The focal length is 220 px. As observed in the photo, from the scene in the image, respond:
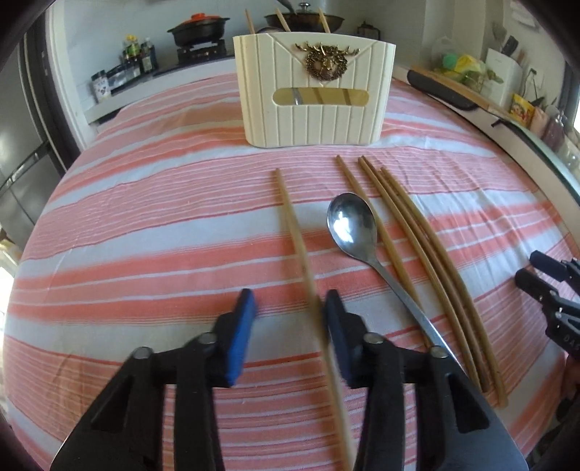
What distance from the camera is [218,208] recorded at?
0.170m

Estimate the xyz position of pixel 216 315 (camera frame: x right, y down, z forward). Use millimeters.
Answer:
(-41, 43, 119)

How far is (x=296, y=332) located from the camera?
0.374 ft

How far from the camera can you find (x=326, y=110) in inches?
7.66

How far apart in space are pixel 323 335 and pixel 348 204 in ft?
0.264

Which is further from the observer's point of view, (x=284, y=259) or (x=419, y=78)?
(x=419, y=78)

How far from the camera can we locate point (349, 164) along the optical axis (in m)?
0.205

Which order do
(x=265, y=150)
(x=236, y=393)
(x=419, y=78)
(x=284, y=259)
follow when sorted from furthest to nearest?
(x=419, y=78), (x=265, y=150), (x=284, y=259), (x=236, y=393)

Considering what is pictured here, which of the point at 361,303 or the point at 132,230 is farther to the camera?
the point at 132,230

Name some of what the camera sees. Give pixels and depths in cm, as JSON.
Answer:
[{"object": "cream utensil holder", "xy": [314, 91], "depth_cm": 17.8}, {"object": "single chopstick", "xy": [295, 232], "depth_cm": 15.4}, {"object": "metal spoon", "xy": [353, 226], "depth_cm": 13.6}]

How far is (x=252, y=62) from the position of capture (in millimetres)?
151

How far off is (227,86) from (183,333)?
513mm

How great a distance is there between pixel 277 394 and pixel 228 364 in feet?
0.151

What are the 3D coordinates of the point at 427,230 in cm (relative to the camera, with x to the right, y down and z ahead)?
(10.8, -0.7, 15.1)

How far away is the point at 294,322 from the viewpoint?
0.117 m

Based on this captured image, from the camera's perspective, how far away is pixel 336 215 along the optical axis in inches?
5.37

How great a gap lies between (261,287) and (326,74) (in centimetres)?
18.8

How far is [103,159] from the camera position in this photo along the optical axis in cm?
24.5
